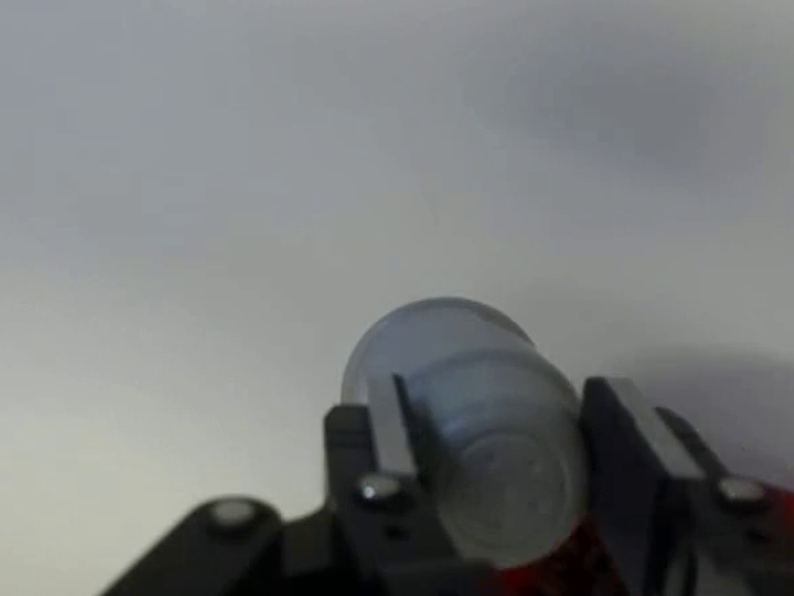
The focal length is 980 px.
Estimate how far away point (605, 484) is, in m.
0.156
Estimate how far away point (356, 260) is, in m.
0.359
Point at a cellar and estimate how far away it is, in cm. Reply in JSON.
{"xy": [481, 399], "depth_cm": 16.1}
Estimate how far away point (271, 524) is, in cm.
11.8
